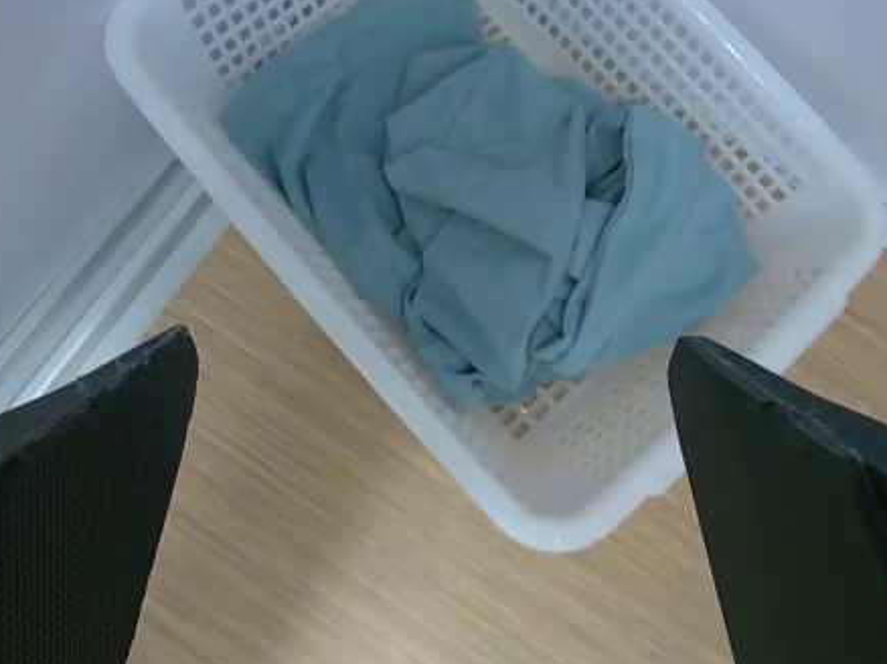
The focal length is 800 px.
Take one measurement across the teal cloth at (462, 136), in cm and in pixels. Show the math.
True size: about 26.8 cm
Opposite edges: (356, 9), (641, 351)
Size in the image = sqrt((641 - 356)^2 + (351 - 9)^2) = 445 px
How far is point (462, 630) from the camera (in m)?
0.432
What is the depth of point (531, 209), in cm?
41.4
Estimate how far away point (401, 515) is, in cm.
44.4
